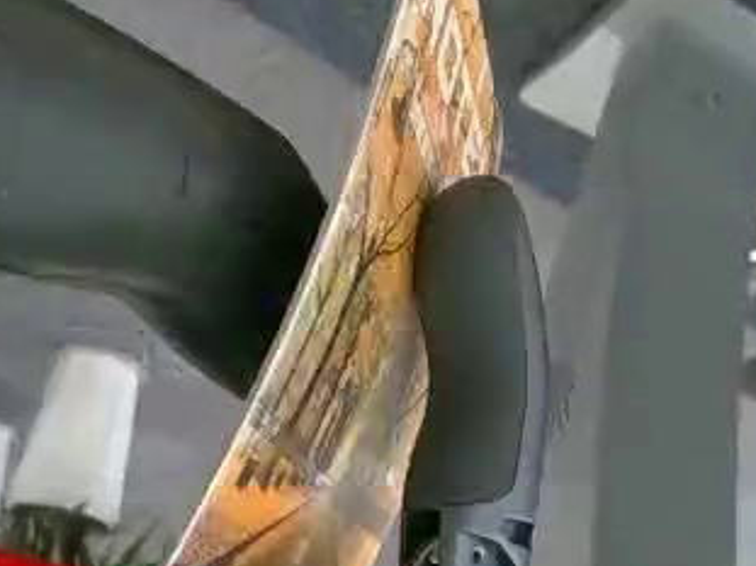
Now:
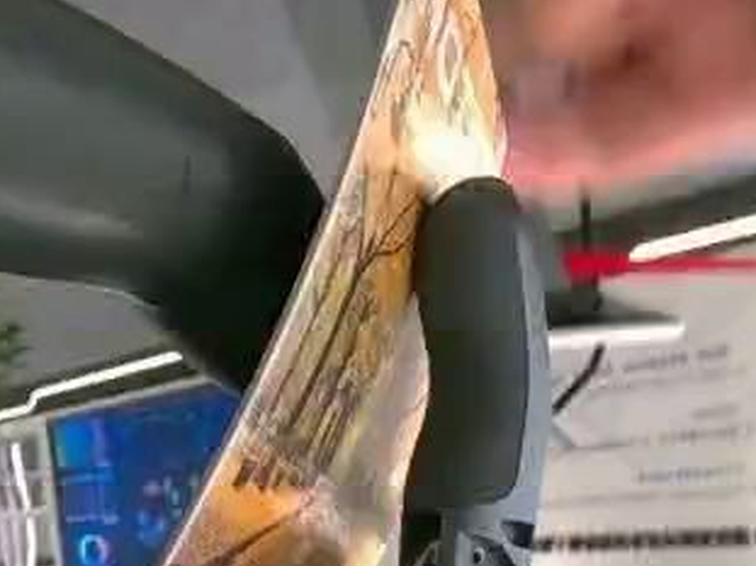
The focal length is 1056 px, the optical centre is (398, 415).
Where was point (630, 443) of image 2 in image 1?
out of view
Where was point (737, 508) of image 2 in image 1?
out of view
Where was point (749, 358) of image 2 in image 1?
out of view
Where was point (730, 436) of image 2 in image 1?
out of view
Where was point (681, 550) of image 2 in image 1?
out of view
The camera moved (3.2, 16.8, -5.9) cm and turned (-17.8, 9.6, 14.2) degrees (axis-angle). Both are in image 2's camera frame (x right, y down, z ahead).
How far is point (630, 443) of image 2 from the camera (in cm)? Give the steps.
Match in image 1: out of view, so can't triangulate
Depth by eye: about 539.2 cm
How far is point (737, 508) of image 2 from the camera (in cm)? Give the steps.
Match in image 1: out of view, so can't triangulate
Depth by eye: about 501.2 cm
